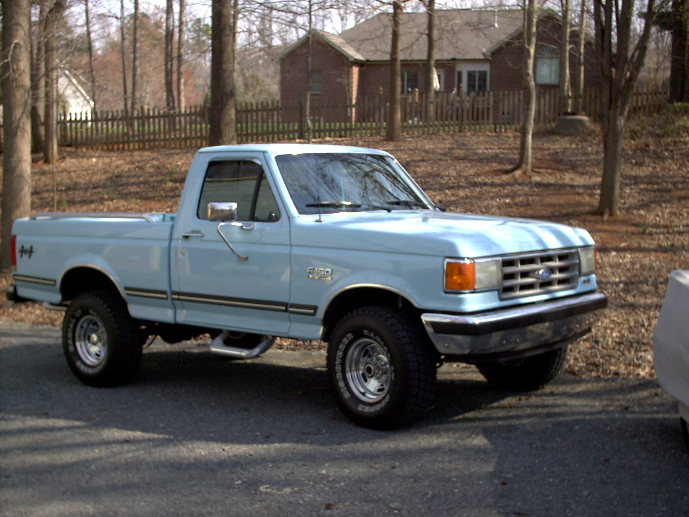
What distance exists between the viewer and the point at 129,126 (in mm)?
24922

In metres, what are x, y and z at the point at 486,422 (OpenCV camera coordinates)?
(1.03, 1.18, 5.31)

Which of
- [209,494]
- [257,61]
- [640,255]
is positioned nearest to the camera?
[209,494]

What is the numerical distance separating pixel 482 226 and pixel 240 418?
2.31 metres

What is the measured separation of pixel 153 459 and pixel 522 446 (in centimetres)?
241

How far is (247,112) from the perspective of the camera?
76.8ft

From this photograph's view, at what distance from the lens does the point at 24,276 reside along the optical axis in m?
7.21

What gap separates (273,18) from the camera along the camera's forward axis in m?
15.2

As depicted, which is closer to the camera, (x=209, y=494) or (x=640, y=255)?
(x=209, y=494)

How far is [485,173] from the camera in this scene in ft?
54.3

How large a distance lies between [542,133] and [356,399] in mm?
18077

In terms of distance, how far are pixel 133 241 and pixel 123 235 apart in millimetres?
133

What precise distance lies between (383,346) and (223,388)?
207 cm

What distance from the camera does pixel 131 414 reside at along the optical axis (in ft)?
18.9

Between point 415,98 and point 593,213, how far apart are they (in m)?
12.1

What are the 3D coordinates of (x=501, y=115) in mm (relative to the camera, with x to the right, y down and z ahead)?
(5150, -4687, 24078)

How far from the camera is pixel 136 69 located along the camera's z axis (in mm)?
47188

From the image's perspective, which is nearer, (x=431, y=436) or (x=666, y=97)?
(x=431, y=436)

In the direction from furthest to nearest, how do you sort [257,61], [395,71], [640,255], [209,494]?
1. [257,61]
2. [395,71]
3. [640,255]
4. [209,494]

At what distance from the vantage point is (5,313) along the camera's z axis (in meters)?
10.2

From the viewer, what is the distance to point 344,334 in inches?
205

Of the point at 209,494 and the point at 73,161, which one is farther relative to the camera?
the point at 73,161

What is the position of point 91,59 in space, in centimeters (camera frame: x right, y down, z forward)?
(-1459, -1150, 4244)
